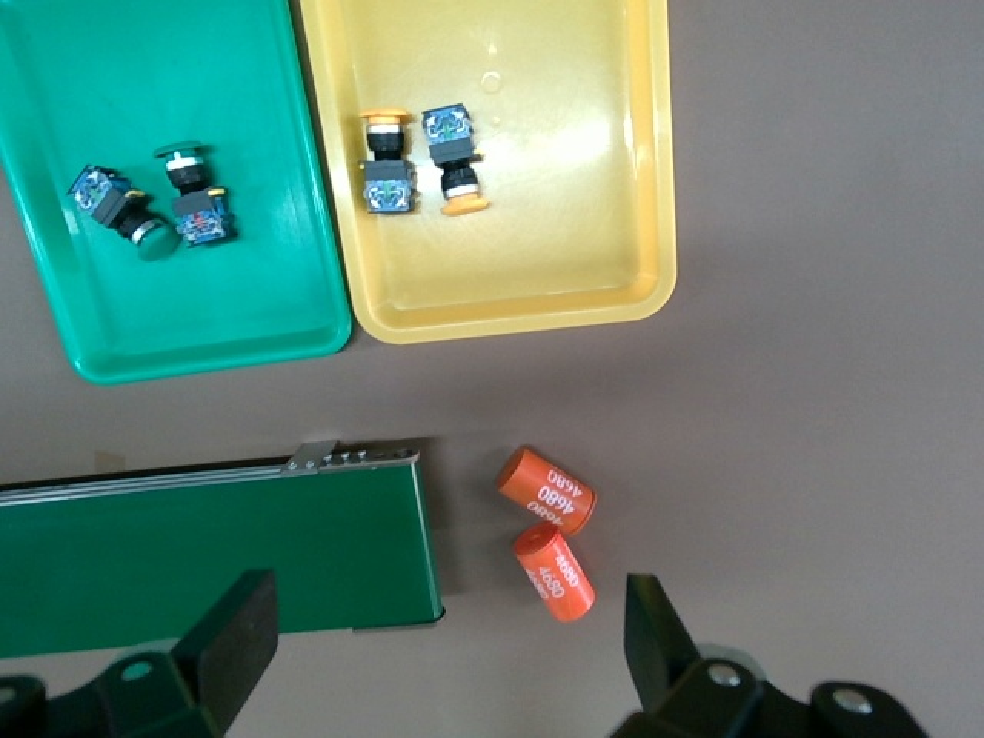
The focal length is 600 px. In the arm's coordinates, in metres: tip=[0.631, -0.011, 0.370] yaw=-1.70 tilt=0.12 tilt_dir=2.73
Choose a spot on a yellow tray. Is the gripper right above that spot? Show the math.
Yellow tray: at (561, 80)
Going straight down, the gripper lands at: (493, 342)
Gap right in the image ~ 0.058 m
Gap up in the image ~ 0.210 m
Image right, in the arm's axes = (cos(yaw), sin(yaw)) = (cos(-1.70), sin(-1.70)) = (-0.129, -0.992)
Image up, in the arm's axes = (-sin(yaw), cos(yaw)) = (0.992, -0.129)
Move = gap right * image right + gap up * image up = 0.058 * (-0.129, -0.992) + 0.210 * (0.992, -0.129) = (0.201, -0.085) m
New position = tip + move = (0.631, -0.011) + (0.201, -0.085) = (0.832, -0.096) m
Length of the move = sqrt(0.201**2 + (-0.085)**2) = 0.218 m
Lined up (within 0.02 m)? 0.218 >= 0.02, so no
